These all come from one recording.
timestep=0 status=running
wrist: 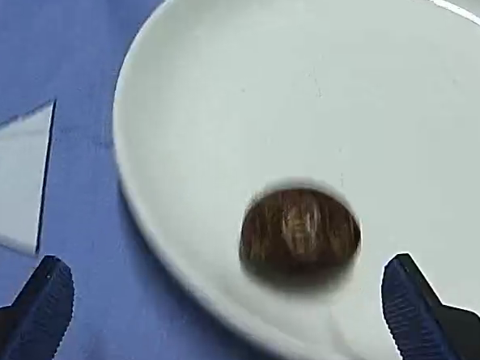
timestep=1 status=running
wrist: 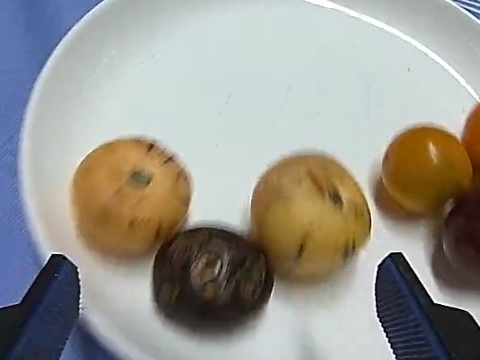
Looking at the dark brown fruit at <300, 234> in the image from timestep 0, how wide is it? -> About 0.04 m.
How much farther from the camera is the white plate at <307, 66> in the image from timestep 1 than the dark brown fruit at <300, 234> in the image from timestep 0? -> 0.10 m.
